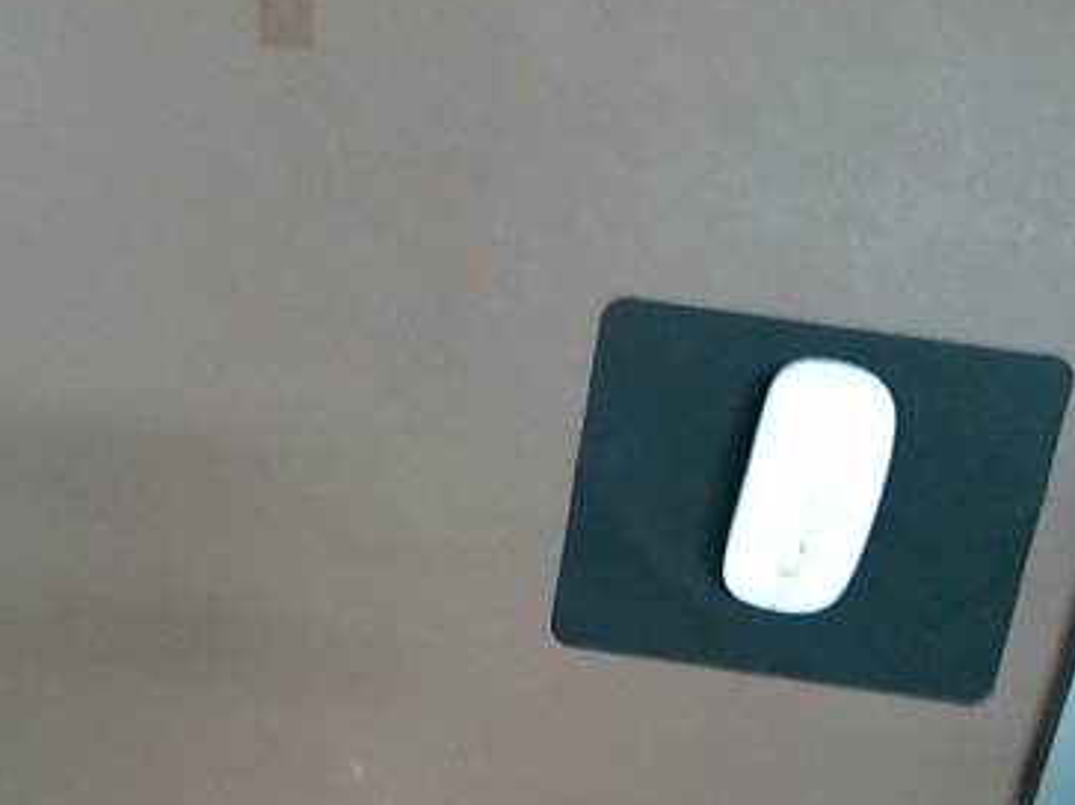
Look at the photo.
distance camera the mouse 0.496 m
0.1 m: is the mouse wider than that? no
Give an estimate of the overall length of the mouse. 0.112 m
